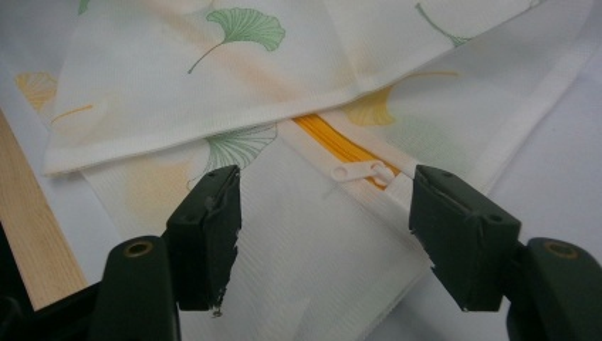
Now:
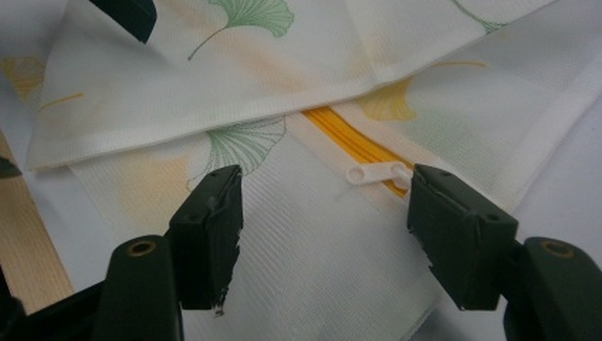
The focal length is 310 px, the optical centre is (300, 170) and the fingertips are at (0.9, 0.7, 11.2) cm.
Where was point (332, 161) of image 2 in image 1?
[319, 162]
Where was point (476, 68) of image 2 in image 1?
[449, 78]
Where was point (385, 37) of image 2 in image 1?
[367, 50]
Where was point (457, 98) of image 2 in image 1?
[433, 105]
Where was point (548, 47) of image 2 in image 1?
[515, 57]
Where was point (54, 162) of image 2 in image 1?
[67, 168]
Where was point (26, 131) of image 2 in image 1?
[40, 140]
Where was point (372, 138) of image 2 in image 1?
[355, 141]
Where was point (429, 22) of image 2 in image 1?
[406, 36]
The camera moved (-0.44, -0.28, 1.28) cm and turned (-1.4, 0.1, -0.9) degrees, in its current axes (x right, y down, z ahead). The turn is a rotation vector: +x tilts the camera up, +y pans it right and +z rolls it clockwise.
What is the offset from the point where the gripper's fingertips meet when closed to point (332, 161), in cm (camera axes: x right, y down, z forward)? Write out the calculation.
Same point in image 1: (319, 162)
Lens distortion: small
Corrected for the turn = (319, 162) rotated by (1.4, -0.1, 0.9) degrees = (319, 155)
Parallax in x = 319 − 332 = -13 px
Pixels from centre = 319 − 300 = 19 px
Depth = (focal length × move right − pixels from centre × move ahead) ÷ parallax = (310 × (-0.44) − 19 × 1.28) ÷ (-13) = (-136.4 − 24.32) ÷ (-13) = -160.72 ÷ (-13) = 12.4 cm
Right of the camera = (x − centre x) × depth ÷ focal length = (332 − 300) × 12.4 ÷ 310 = 1.3 cm
Down from the camera = (y − centre y) × depth ÷ focal length = (161 − 170) × 12.4 ÷ 310 = -0.4 cm
Offset = (right, down, depth) − fingertips = (1.3, -0.4, 12.4) − (0.9, 0.7, 11.2) = (0.4, -1.1, 1.2) cm
Between the fingers? maybe
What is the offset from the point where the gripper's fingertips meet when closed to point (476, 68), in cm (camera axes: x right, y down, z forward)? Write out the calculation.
Same point in image 1: (449, 78)
Lens distortion: small
Corrected for the turn = (449, 78) rotated by (1.4, -0.1, 0.9) degrees = (451, 72)
Parallax in x = 451 − 476 = -25 px
Pixels from centre = 451 − 300 = 151 px
Depth = (focal length × move right − pixels from centre × move ahead) ÷ parallax = (310 × (-0.44) − 151 × 1.28) ÷ (-25) = (-136.4 − 193.28) ÷ (-25) = -329.68 ÷ (-25) = 13.2 cm
Right of the camera = (x − centre x) × depth ÷ focal length = (476 − 300) × 13.2 ÷ 310 = 7.5 cm
Down from the camera = (y − centre y) × depth ÷ focal length = (68 − 170) × 13.2 ÷ 310 = -4.3 cm
Offset = (right, down, depth) − fingertips = (7.5, -4.3, 13.2) − (0.9, 0.7, 11.2) = (6.6, -5.0, 2.0) cm
Between the fingers? no
